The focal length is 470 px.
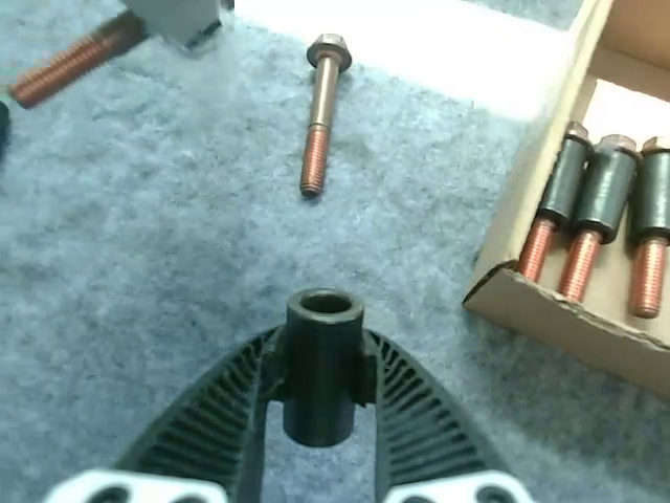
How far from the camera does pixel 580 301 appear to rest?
17.4 cm

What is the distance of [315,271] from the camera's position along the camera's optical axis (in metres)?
0.184

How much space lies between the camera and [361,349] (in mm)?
117

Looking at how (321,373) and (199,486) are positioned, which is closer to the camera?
(199,486)

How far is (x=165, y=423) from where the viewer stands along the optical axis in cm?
8.6

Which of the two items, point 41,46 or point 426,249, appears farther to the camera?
point 41,46

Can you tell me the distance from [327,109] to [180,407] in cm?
14.4

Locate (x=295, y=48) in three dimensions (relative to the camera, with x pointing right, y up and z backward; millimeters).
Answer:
(-24, 96, -223)

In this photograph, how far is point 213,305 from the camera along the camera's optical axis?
178mm

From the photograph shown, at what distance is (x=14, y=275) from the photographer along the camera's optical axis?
180 millimetres

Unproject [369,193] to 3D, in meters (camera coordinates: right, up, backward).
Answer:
(0.009, 0.025, -0.197)

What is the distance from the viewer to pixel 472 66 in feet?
0.729

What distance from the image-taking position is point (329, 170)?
0.657ft

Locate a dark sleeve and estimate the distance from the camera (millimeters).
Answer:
[322,383], 113 millimeters

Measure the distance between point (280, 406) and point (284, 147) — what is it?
4.18 inches

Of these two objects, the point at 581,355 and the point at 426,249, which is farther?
the point at 426,249
